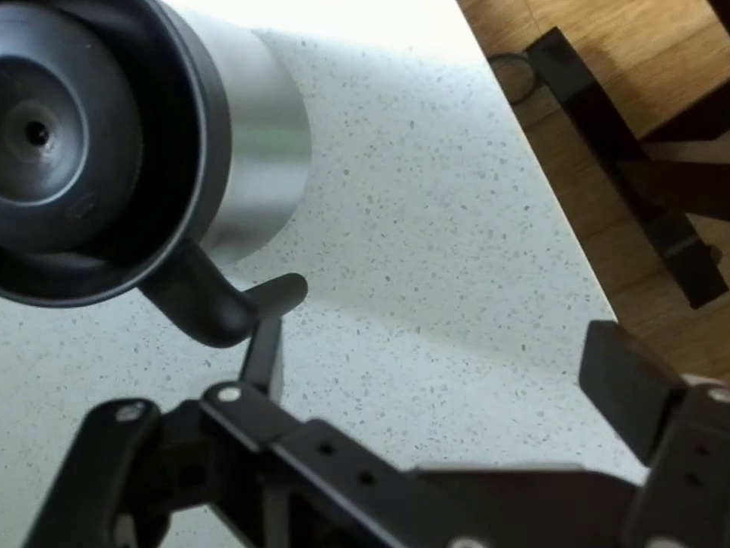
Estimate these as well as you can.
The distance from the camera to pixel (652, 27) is 119.6 cm.
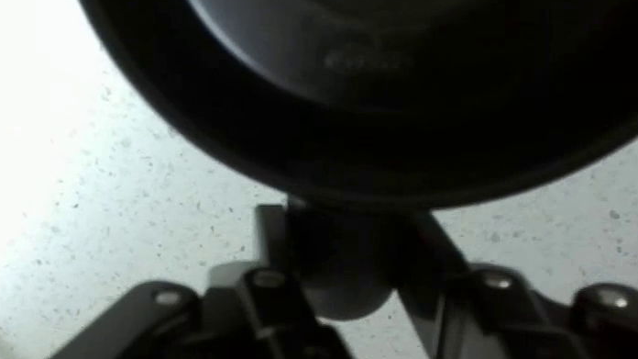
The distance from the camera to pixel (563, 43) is 13.9 cm.
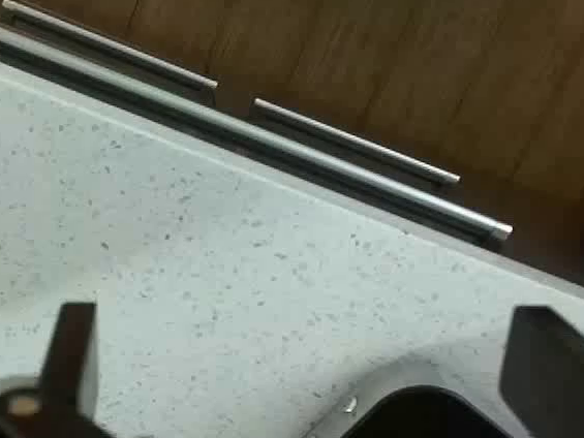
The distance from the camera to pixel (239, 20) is 123.7 cm.
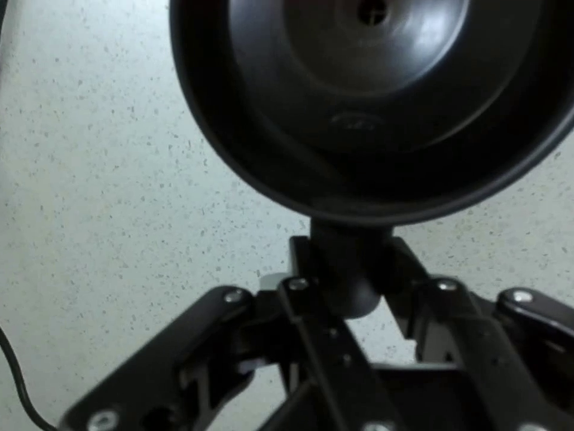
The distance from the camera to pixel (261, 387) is 35.8 cm.
